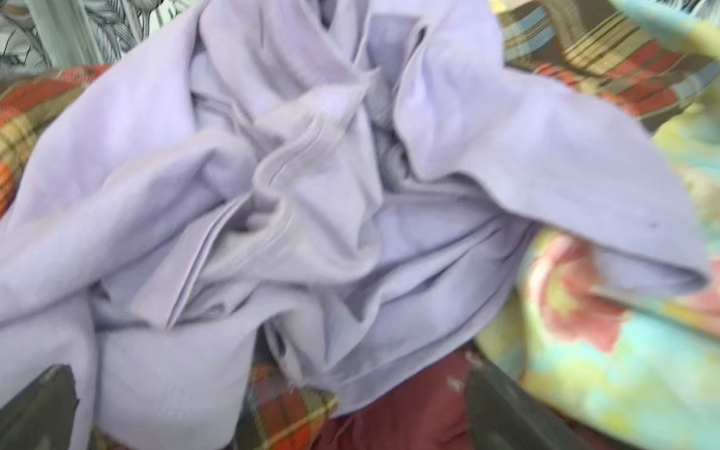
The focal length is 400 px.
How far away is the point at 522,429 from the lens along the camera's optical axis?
0.093 m

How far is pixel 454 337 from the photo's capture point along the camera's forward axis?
18.3 centimetres

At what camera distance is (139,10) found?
38.6 cm

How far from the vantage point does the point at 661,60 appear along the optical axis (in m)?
0.278

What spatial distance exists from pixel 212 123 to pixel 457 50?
0.412 feet

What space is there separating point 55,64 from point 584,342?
510 millimetres

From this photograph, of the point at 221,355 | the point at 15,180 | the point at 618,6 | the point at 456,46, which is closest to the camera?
the point at 221,355

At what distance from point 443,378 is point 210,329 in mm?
107

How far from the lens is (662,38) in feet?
0.940

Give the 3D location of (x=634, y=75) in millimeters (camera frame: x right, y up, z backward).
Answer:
(158, 86, -269)

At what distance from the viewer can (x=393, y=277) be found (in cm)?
18.4

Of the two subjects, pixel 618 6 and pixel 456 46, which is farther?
pixel 618 6

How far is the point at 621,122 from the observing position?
7.29 inches

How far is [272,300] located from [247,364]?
0.021 m

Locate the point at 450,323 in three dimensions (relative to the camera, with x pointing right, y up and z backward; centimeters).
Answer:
(3.5, -3.7, -18.9)

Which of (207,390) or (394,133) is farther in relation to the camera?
(394,133)

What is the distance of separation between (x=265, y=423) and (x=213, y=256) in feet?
0.213

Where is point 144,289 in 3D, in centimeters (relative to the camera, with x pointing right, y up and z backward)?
(-6.5, -1.9, -11.4)

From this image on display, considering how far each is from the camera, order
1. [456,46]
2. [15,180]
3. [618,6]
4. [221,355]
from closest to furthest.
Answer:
[221,355]
[15,180]
[456,46]
[618,6]

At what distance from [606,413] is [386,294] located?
0.075 m

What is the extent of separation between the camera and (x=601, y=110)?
189 millimetres

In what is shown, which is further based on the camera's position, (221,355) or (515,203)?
(515,203)

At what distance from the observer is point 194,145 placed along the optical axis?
0.125 m
